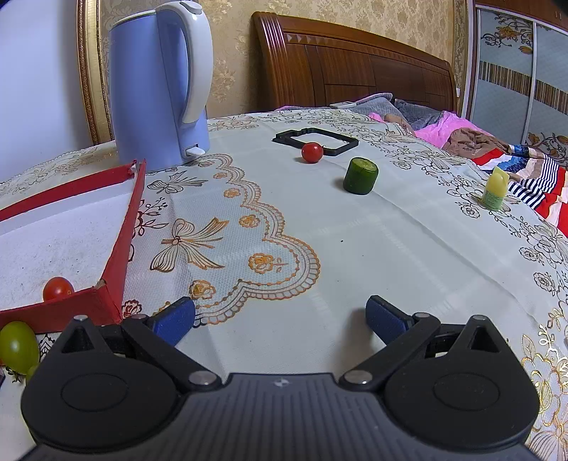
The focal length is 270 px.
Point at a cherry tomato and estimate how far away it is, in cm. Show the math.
Pixel: (312, 153)
Opposite edges: (301, 152), (323, 152)
Size in pixels = 323 - 301 = 22 px
Actual size ≈ 2.7 cm
Depth = focal length * actual size / size in pixels = 270 * 2.7 / 22 = 33.1 cm
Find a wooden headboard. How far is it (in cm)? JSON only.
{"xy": [316, 63], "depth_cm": 90.1}
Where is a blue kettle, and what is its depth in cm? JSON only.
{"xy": [160, 72], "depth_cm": 25.8}
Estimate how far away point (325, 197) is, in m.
0.259
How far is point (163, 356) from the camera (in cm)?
6.3
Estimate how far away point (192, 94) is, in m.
0.264
